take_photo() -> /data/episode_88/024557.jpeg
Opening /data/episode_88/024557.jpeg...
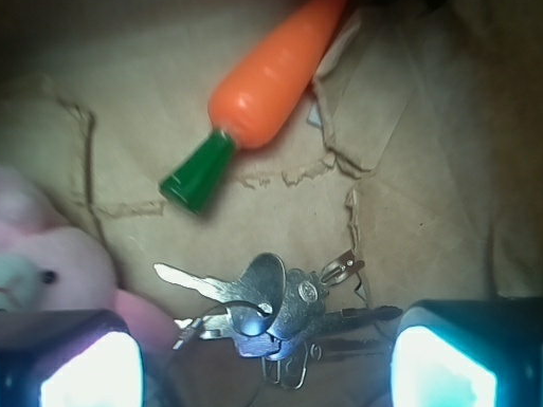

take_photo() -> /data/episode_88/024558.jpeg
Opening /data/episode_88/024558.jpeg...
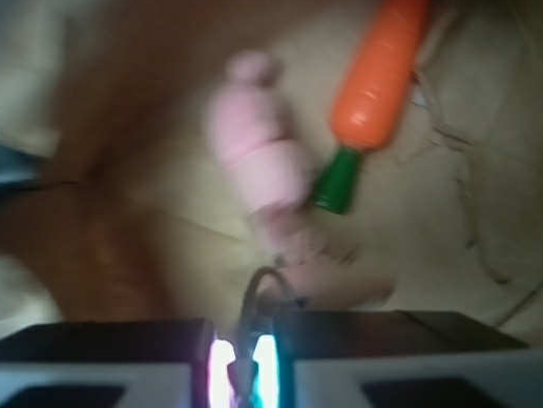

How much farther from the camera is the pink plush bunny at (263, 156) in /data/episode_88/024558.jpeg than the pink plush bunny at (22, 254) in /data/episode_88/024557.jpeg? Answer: 3.0 inches.
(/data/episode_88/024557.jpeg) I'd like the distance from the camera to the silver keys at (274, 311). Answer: Approx. 5.5 inches.
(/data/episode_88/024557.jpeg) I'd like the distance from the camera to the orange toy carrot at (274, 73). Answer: Approx. 5.2 inches.
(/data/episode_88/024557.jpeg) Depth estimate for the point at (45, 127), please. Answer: Approx. 5.2 inches.
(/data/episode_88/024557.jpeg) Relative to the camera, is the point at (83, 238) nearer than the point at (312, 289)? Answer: Yes.
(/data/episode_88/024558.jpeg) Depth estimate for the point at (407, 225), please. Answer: Approx. 7.3 inches.
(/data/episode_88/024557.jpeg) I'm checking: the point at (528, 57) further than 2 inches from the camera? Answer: Yes.
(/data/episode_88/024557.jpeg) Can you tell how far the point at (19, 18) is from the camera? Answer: Approx. 4.9 inches.
